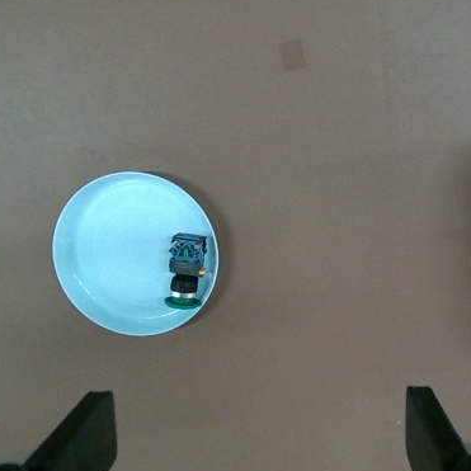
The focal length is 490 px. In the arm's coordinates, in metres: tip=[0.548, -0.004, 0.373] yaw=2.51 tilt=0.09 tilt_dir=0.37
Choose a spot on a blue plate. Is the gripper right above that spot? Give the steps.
Blue plate: at (114, 231)
Where the gripper would land: (303, 210)
Gap right in the image ~ -0.210 m
Gap up in the image ~ -0.022 m
Image right, in the arm's axes = (cos(yaw), sin(yaw)) = (cos(2.51), sin(2.51)) = (-0.807, 0.590)
Image up, in the arm's axes = (-sin(yaw), cos(yaw)) = (-0.590, -0.807)
Move = gap right * image right + gap up * image up = -0.210 * (-0.807, 0.590) + (-0.022) * (-0.590, -0.807) = (0.182, -0.106) m
New position = tip + move = (0.548, -0.004) + (0.182, -0.106) = (0.730, -0.110) m
Distance to move = sqrt(0.182**2 + (-0.106)**2) = 0.211 m
Lined up (within 0.02 m)? 0.211 >= 0.02, so no
